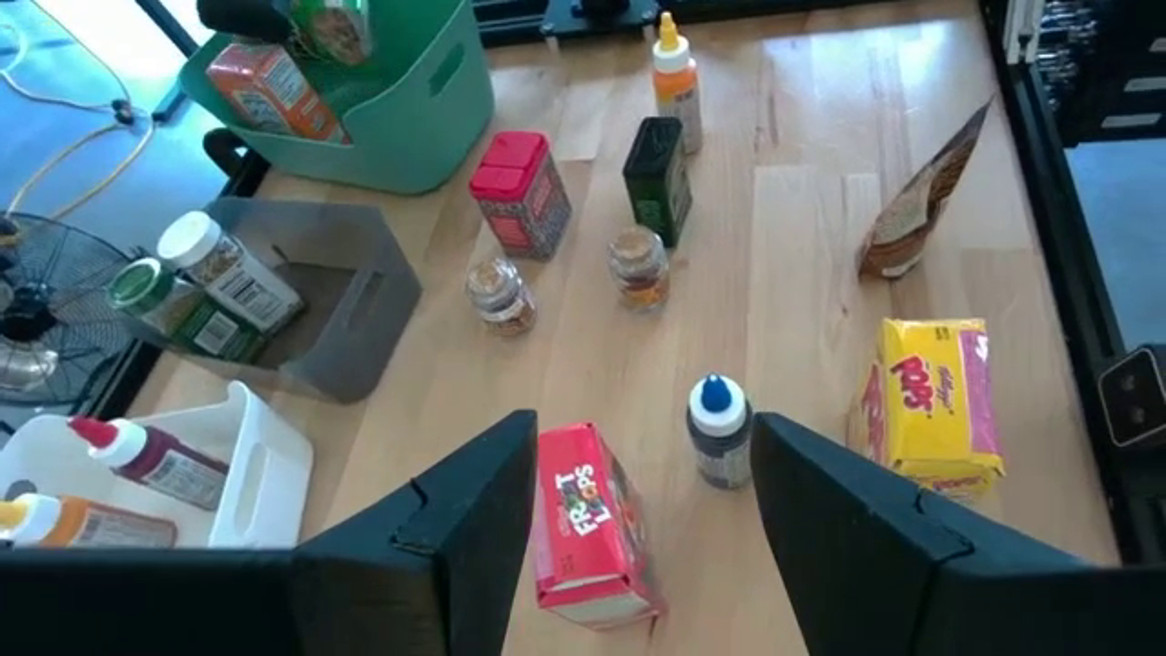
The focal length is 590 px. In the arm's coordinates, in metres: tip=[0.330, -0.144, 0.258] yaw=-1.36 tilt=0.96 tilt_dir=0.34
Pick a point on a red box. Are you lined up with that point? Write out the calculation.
Red box: at (593, 529)
Spot straight below the gripper: (699, 634)
Error right in the picture ≈ -0.036 m
Error up in the picture ≈ 0.025 m
Picture right, in the arm's axes = (cos(yaw), sin(yaw)) = (cos(-1.36), sin(-1.36)) = (0.209, -0.978)
Picture up, in the arm's axes = (-sin(yaw), cos(yaw)) = (0.978, 0.209)
Move = error right × picture right + error up × picture up = -0.036 × (0.209, -0.978) + 0.025 × (0.978, 0.209) = (0.017, 0.040) m
Target = tip + move = (0.330, -0.144) + (0.017, 0.040) = (0.347, -0.104) m
Distance to move = √(0.017² + 0.040²) = 0.043 m
Lined up (within 0.02 m)? 0.043 ≥ 0.02, so no
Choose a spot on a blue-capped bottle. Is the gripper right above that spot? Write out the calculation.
Blue-capped bottle: at (716, 429)
Spot straight below the gripper: (699, 634)
Error right in the picture ≈ 0.021 m
Error up in the picture ≈ 0.078 m
Picture right, in the arm's axes = (cos(yaw), sin(yaw)) = (cos(-1.36), sin(-1.36)) = (0.209, -0.978)
Picture up, in the arm's axes = (-sin(yaw), cos(yaw)) = (0.978, 0.209)
Move = error right × picture right + error up × picture up = 0.021 × (0.209, -0.978) + 0.078 × (0.978, 0.209) = (0.081, -0.004) m
Target = tip + move = (0.330, -0.144) + (0.081, -0.004) = (0.411, -0.148) m
Distance to move = √(0.081² + (-0.004)²) = 0.081 m
Lined up (within 0.02 m)? 0.081 ≥ 0.02, so no
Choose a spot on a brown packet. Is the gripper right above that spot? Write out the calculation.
Brown packet: at (930, 183)
Spot straight below the gripper: (699, 634)
Error right in the picture ≈ 0.159 m
Error up in the picture ≈ 0.218 m
Picture right, in the arm's axes = (cos(yaw), sin(yaw)) = (cos(-1.36), sin(-1.36)) = (0.209, -0.978)
Picture up, in the arm's axes = (-sin(yaw), cos(yaw)) = (0.978, 0.209)
Move = error right × picture right + error up × picture up = 0.159 × (0.209, -0.978) + 0.218 × (0.978, 0.209) = (0.246, -0.110) m
Target = tip + move = (0.330, -0.144) + (0.246, -0.110) = (0.576, -0.254) m
Distance to move = √(0.246² + (-0.110)²) = 0.269 m
Lined up (within 0.02 m)? 0.269 ≥ 0.02, so no
